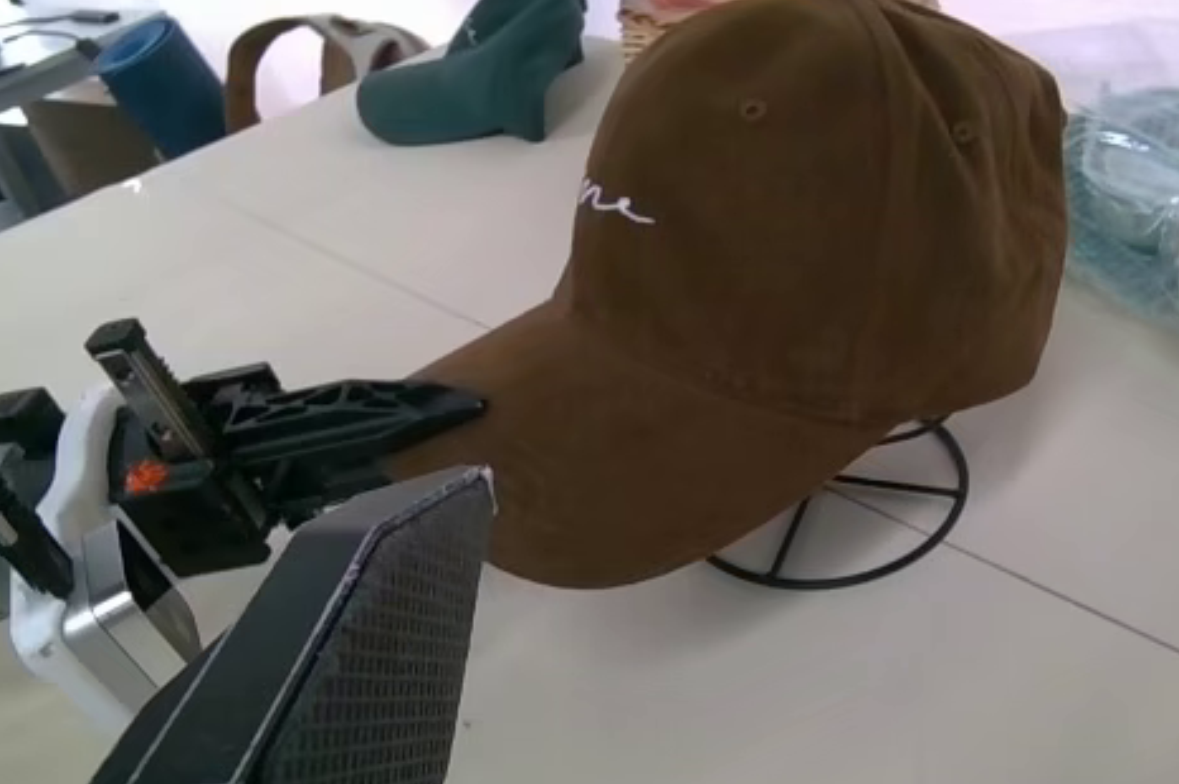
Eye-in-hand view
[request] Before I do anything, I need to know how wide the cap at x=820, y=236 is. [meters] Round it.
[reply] 0.13 m
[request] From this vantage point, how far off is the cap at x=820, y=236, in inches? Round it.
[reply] 11 in
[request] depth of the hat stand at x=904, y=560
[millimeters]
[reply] 381 mm
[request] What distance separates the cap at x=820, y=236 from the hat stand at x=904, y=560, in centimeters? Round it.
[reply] 15 cm
